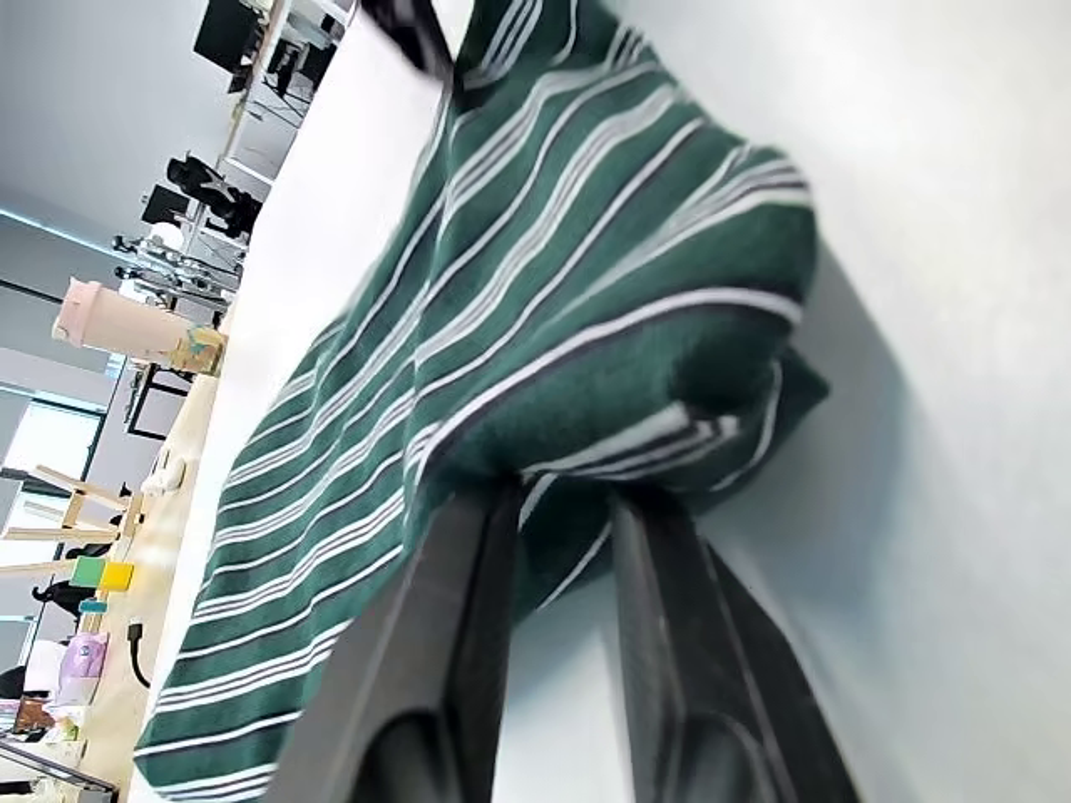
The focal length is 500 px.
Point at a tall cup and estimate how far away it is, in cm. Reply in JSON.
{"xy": [97, 318], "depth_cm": 68.0}
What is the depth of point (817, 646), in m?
0.081
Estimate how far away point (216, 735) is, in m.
0.190
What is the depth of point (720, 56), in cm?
13.1
